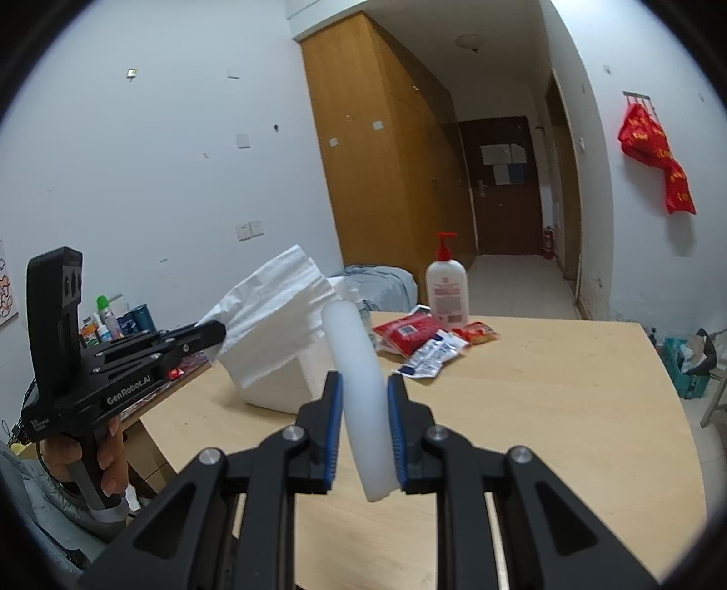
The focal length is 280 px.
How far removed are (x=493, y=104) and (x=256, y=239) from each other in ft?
12.426

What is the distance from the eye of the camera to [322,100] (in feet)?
5.277

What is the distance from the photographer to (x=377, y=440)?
0.105 meters

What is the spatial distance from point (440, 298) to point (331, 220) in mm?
1621

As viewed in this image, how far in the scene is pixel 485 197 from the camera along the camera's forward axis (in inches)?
140.20

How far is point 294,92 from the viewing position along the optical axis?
59.16 inches

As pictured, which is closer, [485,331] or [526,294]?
[485,331]

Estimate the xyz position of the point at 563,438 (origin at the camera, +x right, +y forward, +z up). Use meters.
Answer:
(0.243, 0.247, -0.158)

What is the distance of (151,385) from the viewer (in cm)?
12.7

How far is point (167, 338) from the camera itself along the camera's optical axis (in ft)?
0.557

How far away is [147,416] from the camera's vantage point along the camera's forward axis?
16.90 inches

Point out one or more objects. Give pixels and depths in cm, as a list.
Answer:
- white foam tube [359,363]: 12.8 cm
- pump bottle [447,291]: 52.3 cm

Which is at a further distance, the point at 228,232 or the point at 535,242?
the point at 535,242

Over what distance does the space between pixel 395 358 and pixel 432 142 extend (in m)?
2.404

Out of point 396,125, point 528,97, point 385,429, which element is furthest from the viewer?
point 528,97

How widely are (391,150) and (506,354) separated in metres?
1.572

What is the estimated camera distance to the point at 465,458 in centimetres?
6.3

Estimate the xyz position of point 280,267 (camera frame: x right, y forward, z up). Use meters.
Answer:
(-0.066, 0.212, 0.033)
